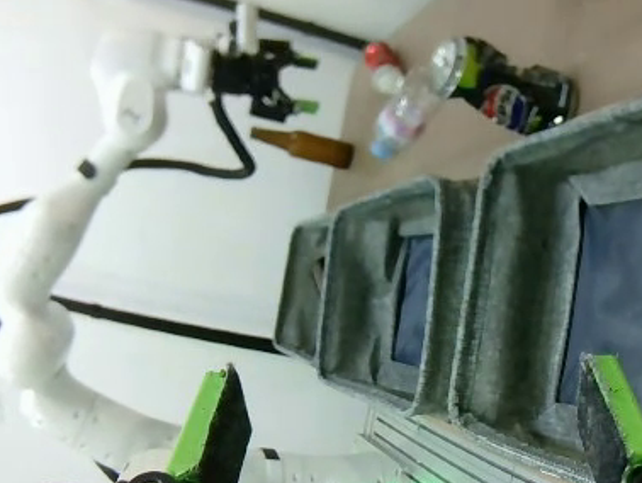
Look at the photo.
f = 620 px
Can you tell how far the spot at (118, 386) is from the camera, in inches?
60.1 in
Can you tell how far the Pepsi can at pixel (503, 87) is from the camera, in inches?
19.8 in
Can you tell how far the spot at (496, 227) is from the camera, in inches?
18.3 in
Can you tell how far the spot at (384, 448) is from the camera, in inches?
42.5 in
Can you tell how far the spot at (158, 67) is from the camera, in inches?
34.1 in
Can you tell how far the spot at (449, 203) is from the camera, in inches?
20.6 in
